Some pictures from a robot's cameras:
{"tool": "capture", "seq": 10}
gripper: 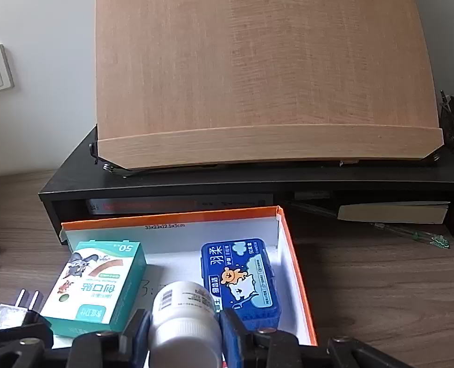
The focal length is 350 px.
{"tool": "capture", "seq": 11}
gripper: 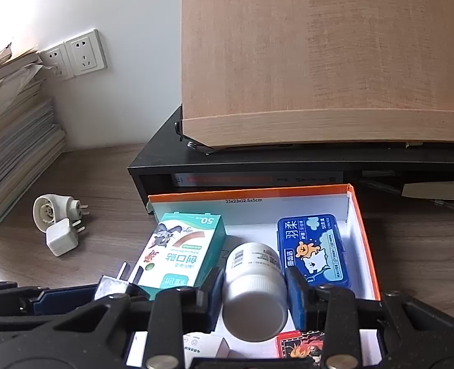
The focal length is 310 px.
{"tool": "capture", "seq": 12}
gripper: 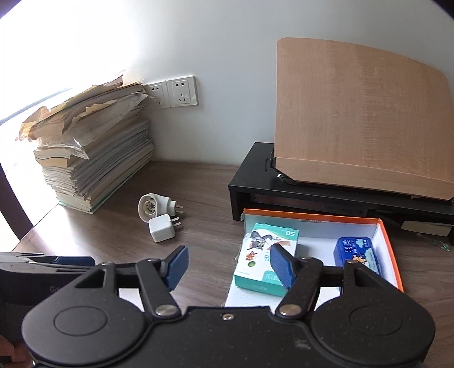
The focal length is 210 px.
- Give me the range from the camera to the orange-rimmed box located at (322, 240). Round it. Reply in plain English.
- The orange-rimmed box located at (322, 240) appears at a camera distance of 32 cm.
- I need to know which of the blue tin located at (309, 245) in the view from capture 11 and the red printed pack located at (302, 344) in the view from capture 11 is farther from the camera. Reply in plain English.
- Comparing the red printed pack located at (302, 344) in the view from capture 11 and the blue tin located at (309, 245) in the view from capture 11, the more distant object is the blue tin.
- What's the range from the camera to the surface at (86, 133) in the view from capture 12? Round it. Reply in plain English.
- The distance between the lens and the surface at (86, 133) in the view from capture 12 is 34 cm.
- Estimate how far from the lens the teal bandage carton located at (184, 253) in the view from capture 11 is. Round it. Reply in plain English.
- The range from the camera to the teal bandage carton located at (184, 253) in the view from capture 11 is 29 cm.
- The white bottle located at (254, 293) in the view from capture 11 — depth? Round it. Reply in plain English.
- From the look of it, the white bottle located at (254, 293) in the view from capture 11 is 11 cm from the camera.
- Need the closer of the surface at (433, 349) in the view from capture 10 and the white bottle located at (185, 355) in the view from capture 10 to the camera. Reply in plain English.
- Comparing the surface at (433, 349) in the view from capture 10 and the white bottle located at (185, 355) in the view from capture 10, the smaller distance from the camera belongs to the white bottle located at (185, 355) in the view from capture 10.
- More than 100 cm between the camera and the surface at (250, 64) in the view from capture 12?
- no
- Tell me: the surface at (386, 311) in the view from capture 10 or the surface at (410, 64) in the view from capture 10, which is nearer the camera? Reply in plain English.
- Of the surface at (386, 311) in the view from capture 10 and the surface at (410, 64) in the view from capture 10, the one in front from the camera's view is the surface at (386, 311) in the view from capture 10.
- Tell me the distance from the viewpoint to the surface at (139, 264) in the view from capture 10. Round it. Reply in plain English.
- The surface at (139, 264) in the view from capture 10 is at a depth of 32 cm.
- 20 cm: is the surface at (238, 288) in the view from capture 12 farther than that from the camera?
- yes
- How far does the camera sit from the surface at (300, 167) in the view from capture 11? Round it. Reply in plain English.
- The distance from the camera to the surface at (300, 167) in the view from capture 11 is 31 cm.
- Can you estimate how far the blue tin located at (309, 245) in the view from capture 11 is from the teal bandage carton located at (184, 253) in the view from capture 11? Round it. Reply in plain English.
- A straight line from the teal bandage carton located at (184, 253) in the view from capture 11 to the blue tin located at (309, 245) in the view from capture 11 would be 12 cm long.
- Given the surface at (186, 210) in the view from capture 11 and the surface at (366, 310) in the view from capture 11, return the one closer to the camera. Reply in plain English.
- In the comparison between the surface at (186, 210) in the view from capture 11 and the surface at (366, 310) in the view from capture 11, the closer to the camera is the surface at (366, 310) in the view from capture 11.
